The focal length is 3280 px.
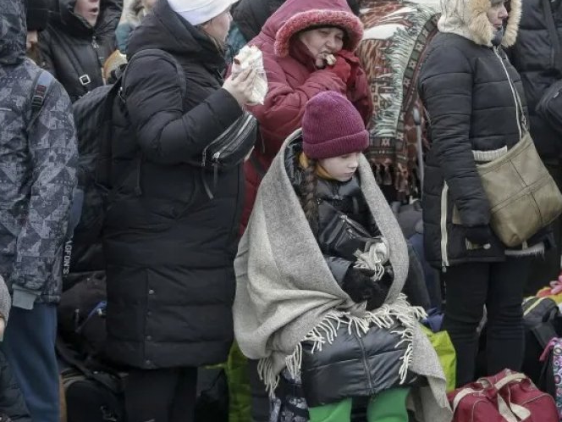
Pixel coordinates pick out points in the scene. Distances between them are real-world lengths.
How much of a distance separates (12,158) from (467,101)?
251 cm

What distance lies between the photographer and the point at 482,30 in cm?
1433

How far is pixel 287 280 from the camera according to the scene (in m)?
13.2

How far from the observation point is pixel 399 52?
52.0 feet

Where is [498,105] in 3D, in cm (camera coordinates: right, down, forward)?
(96, -46, 1444)

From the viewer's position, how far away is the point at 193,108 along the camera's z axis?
12.9m

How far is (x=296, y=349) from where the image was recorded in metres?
13.0

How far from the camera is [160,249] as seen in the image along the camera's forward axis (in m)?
13.0

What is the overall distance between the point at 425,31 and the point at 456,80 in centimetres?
172

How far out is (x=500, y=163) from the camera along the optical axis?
1440 cm

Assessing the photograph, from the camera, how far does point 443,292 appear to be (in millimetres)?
16259

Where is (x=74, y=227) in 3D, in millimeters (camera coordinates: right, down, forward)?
(-817, 65, 12979)

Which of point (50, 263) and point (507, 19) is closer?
point (50, 263)

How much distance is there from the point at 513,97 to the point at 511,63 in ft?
5.44

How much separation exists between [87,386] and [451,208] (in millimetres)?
1820

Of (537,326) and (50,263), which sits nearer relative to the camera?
(50,263)

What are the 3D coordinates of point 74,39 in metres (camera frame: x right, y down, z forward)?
(-1.03, -0.85, 16.39)

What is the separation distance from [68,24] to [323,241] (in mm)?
3470

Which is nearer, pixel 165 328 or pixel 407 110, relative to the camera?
pixel 165 328

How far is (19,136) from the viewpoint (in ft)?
41.6

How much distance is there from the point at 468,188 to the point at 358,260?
1.25 metres
